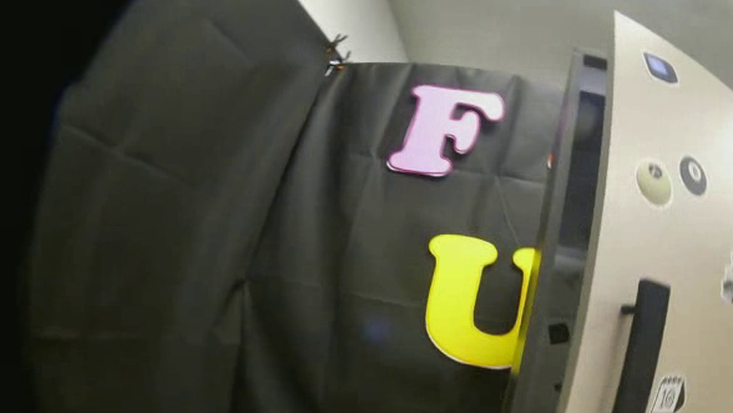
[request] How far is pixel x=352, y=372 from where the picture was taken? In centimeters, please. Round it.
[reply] 86
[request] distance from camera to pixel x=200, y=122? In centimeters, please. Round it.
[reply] 95
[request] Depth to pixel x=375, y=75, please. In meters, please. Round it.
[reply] 1.24
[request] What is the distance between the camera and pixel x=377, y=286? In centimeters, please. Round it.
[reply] 93
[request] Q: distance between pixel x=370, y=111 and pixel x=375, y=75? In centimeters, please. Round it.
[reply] 18
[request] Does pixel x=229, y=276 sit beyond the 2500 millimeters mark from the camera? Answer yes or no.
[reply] No.
